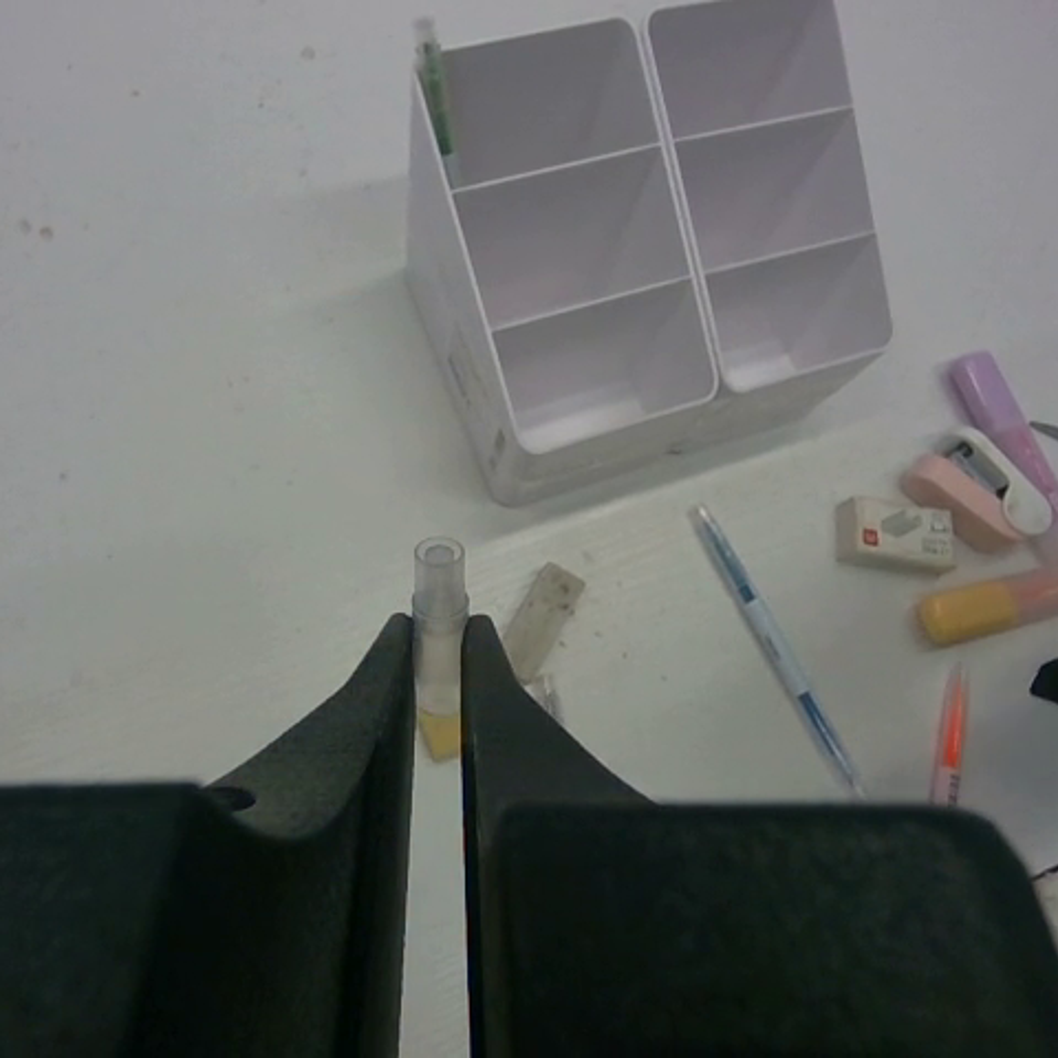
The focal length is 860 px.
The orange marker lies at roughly 0.410 metres from the camera.
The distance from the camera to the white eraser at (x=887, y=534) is 0.418 metres.
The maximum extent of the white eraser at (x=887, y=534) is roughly 0.056 metres.
